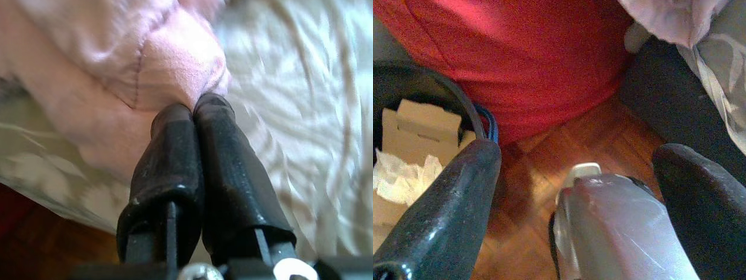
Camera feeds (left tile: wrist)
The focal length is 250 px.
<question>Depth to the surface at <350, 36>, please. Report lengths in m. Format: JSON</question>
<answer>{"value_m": 0.243}</answer>
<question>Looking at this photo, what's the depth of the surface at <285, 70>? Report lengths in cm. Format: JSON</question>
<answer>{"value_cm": 23.4}</answer>
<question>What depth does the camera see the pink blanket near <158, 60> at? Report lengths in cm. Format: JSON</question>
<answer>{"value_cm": 9.4}</answer>
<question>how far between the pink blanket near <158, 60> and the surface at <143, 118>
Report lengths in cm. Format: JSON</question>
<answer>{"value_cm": 2.5}</answer>
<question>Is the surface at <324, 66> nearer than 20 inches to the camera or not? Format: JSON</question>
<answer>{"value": true}</answer>
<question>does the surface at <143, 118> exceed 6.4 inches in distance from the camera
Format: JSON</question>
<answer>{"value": false}</answer>
